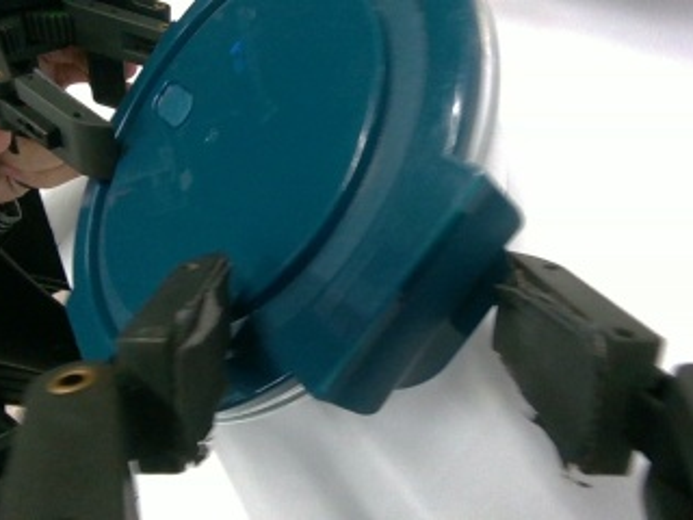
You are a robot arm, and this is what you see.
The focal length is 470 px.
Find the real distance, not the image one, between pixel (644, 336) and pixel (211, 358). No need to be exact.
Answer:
I get 6 cm.
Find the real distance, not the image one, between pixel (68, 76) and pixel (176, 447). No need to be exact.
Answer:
I get 23 cm.
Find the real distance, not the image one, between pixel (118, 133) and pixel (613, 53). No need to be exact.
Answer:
I get 17 cm.
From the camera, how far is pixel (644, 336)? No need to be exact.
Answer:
It's roughly 7 cm from the lens.
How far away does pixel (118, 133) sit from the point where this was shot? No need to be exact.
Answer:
16 cm.
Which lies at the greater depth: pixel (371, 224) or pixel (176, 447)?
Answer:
Pixel (371, 224) is further away.
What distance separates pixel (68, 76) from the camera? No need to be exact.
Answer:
The depth is 23 cm.
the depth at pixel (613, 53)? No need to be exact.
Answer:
It's 16 cm away.
